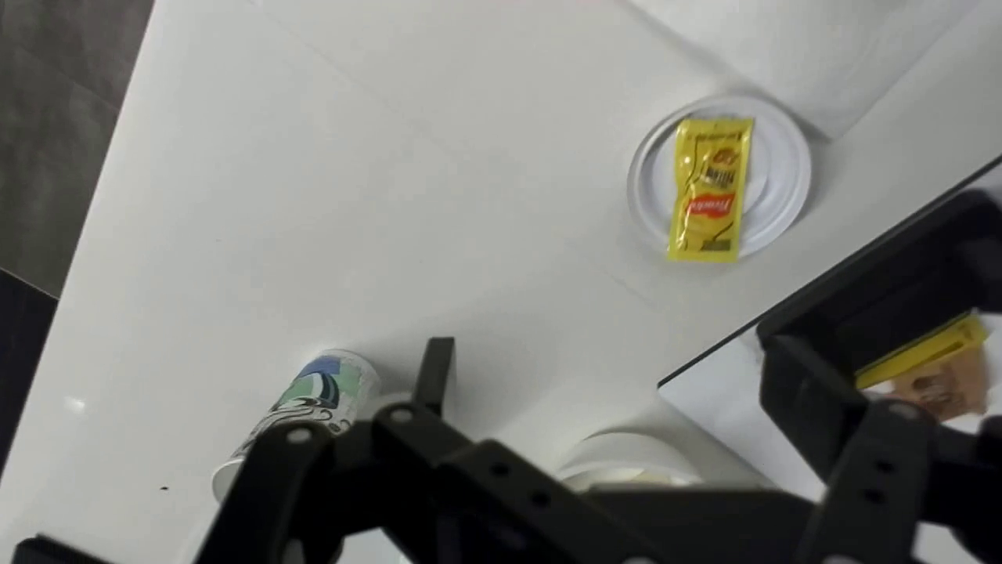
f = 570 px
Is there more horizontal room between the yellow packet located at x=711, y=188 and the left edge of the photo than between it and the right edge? Yes
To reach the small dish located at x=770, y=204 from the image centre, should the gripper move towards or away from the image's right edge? Towards
